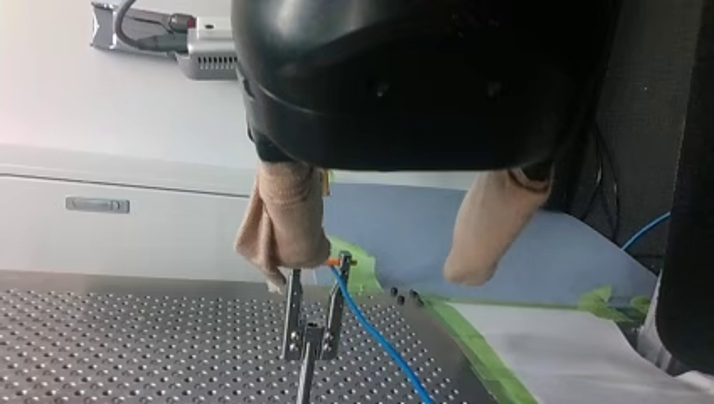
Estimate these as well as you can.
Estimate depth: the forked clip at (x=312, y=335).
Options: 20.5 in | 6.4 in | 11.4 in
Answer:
11.4 in
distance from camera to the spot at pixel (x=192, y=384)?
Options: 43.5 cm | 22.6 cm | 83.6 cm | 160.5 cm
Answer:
43.5 cm
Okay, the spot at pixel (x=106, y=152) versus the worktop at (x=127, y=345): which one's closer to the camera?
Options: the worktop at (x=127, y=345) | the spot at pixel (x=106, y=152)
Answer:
the worktop at (x=127, y=345)
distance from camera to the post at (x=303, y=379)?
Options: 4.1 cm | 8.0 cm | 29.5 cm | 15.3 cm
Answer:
29.5 cm
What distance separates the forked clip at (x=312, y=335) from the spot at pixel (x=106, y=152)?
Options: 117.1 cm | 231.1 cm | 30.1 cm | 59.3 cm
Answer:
117.1 cm
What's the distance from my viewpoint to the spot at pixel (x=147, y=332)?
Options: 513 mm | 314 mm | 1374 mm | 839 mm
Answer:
513 mm
